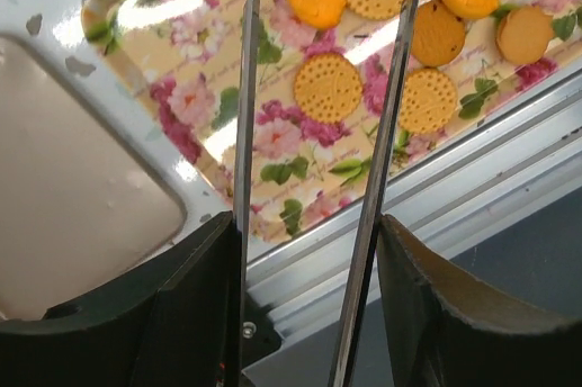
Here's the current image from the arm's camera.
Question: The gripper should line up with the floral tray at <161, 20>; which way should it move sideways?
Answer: Left

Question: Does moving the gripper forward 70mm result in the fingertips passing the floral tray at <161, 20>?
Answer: Nope

